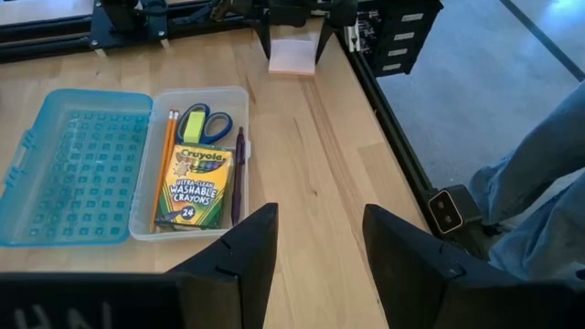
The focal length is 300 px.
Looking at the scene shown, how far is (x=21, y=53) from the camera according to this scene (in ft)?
1.588

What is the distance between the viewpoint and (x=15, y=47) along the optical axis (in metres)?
0.486

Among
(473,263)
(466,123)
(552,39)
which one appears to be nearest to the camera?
(473,263)

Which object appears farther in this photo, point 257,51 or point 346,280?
point 257,51

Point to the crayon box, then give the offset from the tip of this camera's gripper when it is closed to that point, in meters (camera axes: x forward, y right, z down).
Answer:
(195, 186), offset (0.237, -0.127, 0.004)

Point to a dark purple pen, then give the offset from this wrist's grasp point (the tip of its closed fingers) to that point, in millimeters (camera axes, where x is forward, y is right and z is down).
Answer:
(237,174), offset (267, -84, -10)

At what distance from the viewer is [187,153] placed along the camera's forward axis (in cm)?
36.5

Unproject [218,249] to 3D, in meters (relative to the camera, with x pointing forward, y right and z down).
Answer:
(0.069, -0.018, 0.019)

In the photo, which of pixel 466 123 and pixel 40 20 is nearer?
pixel 40 20

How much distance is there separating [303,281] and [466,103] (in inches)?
61.21

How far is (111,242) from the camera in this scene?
0.339 metres

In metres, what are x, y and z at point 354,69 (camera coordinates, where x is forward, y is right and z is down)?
(0.510, 0.102, -0.168)

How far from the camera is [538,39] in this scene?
5.937 ft

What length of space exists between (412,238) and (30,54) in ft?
2.158

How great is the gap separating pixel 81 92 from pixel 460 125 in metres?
1.530

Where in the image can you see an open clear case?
[187,228]

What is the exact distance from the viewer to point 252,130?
43.3cm

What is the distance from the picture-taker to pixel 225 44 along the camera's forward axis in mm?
523

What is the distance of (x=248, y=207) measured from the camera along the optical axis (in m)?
0.339

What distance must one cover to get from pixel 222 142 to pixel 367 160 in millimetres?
205
